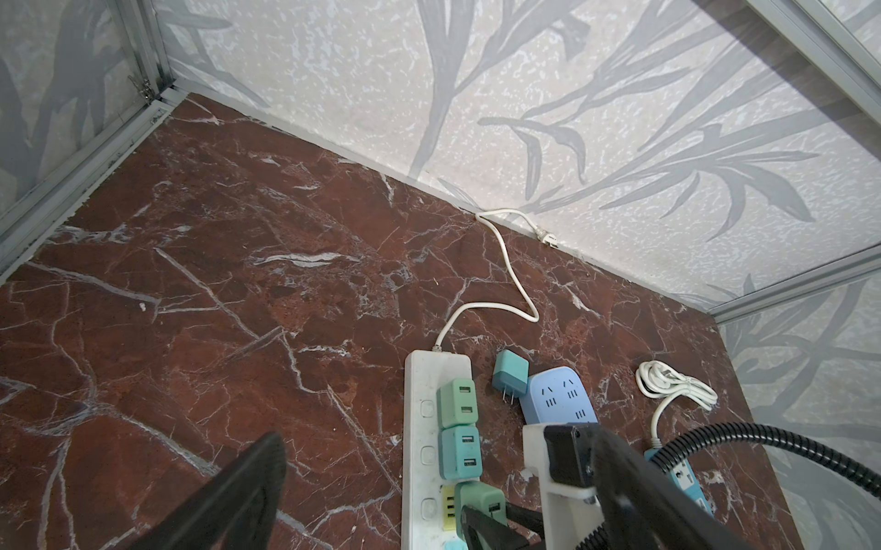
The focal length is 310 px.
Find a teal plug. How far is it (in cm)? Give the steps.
Pixel: (512, 367)
Edges: (493, 373), (526, 379)
Size in pixels = √((526 - 493)² + (379 - 373)²) = 34 px
Real size ≈ 4.6 cm
Distance = focal length · real size / size in pixels = 310 · 4.6 / 34 = 41.9 cm
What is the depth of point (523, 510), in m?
0.255
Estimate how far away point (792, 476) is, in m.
0.586
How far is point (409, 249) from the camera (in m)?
0.465
